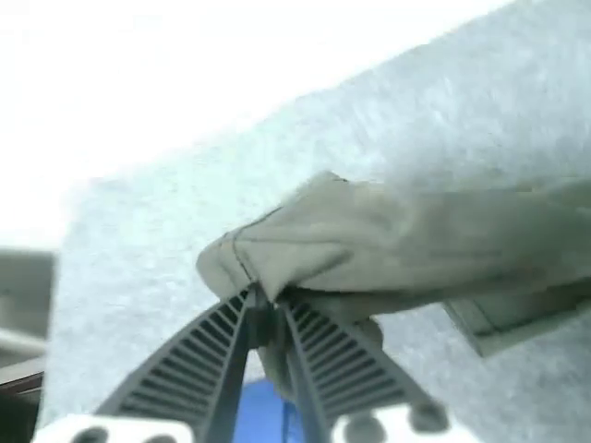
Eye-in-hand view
In the real scene, point (13, 149) and the blue garment at (268, 410) are separated by 45.3 cm, point to point.
Between point (319, 316) and point (455, 28), the distance is 43.9 cm.
The camera sees the blue garment at (268, 410) at a depth of 32.1 cm.
Between point (319, 316) and point (560, 44), the one more in the foreground is point (319, 316).
Point (416, 359) sits 34.0 cm from the camera.
